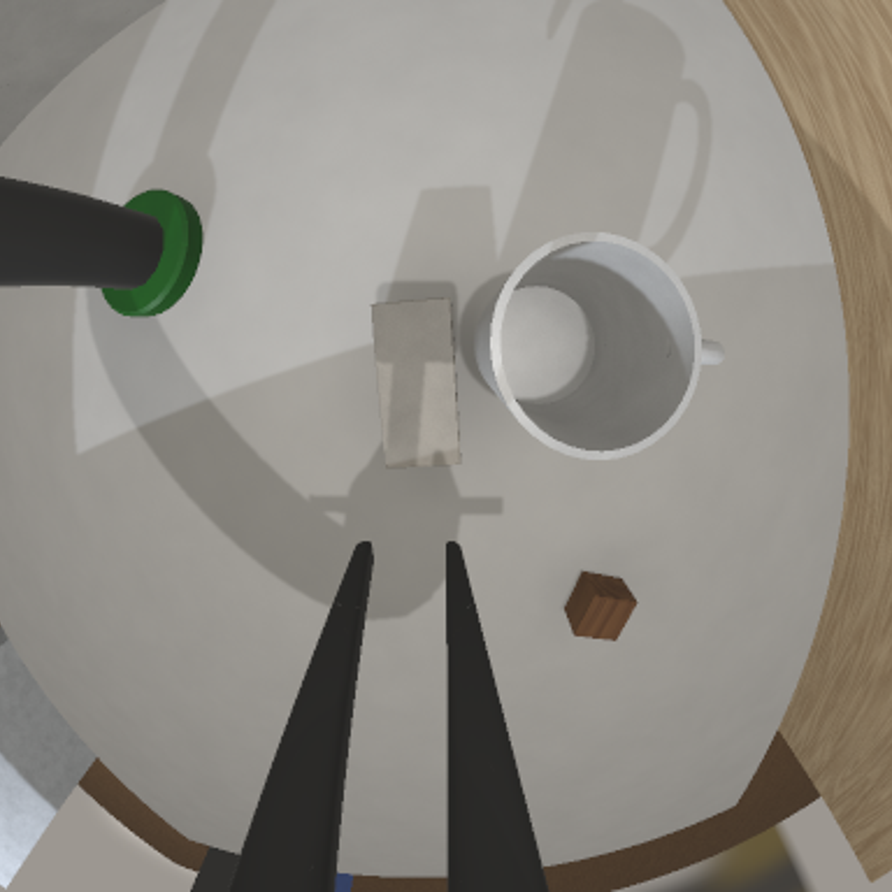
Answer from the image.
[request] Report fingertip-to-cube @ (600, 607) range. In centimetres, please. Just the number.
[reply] 17.4
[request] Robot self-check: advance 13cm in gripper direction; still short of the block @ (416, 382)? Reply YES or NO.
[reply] NO
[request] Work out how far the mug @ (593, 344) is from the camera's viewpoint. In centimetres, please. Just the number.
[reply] 21.9
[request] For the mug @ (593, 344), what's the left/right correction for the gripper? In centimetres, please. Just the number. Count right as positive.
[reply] +9.7
